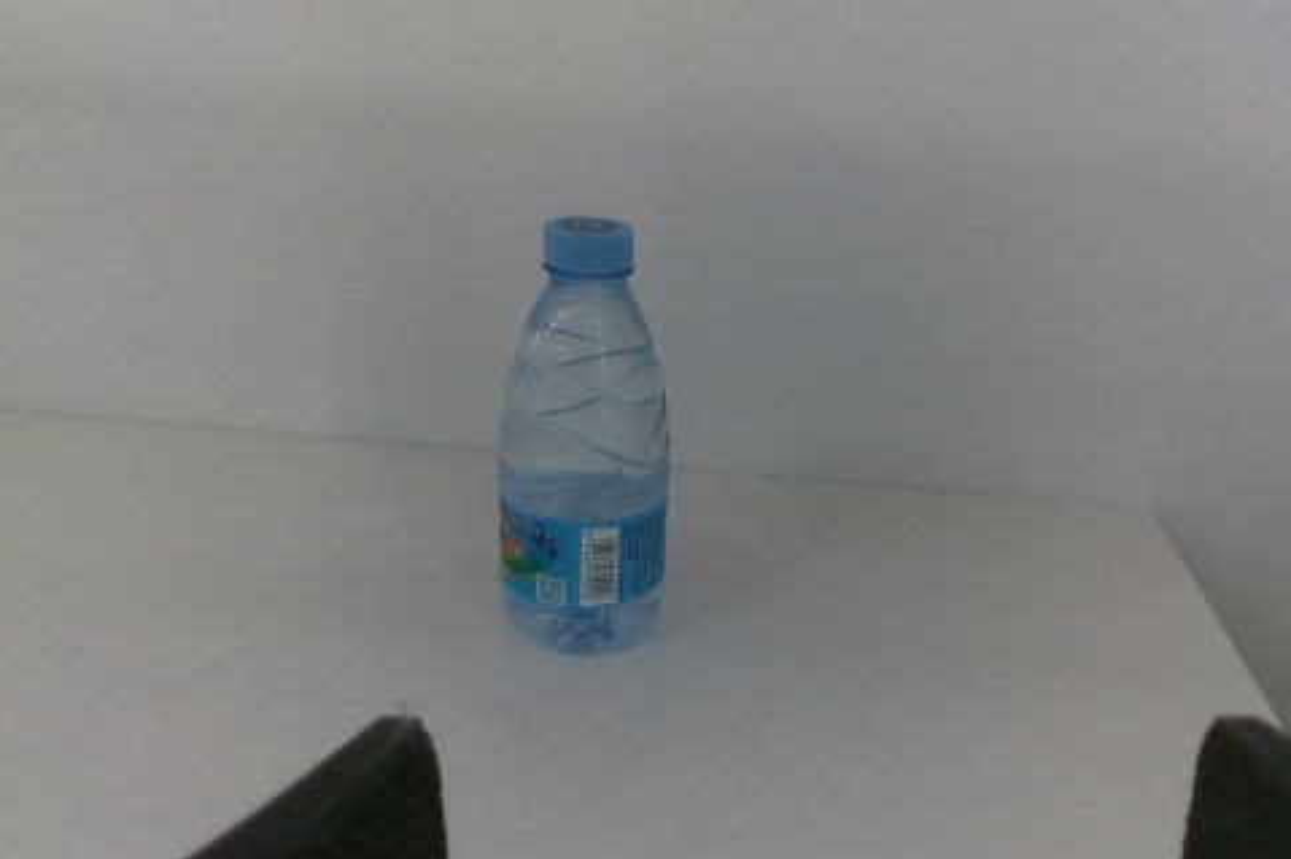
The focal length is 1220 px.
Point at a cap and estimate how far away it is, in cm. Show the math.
Location: (586, 241)
Opposite edges: (545, 246), (632, 246)
Size in the image = 632 - 545 = 87 px
Actual size: about 3.0 cm
Depth = focal length * actual size / size in the image = 1220 * 3.0 / 87 = 42.1 cm
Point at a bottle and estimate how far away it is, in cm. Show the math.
Location: (586, 402)
Opposite edges: (583, 216), (583, 653)
Size in the image = 653 - 216 = 437 px
Actual size: about 16.8 cm
Depth = focal length * actual size / size in the image = 1220 * 16.8 / 437 = 46.9 cm
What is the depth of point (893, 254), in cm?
61.0
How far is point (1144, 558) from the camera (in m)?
0.62
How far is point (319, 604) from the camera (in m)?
0.49
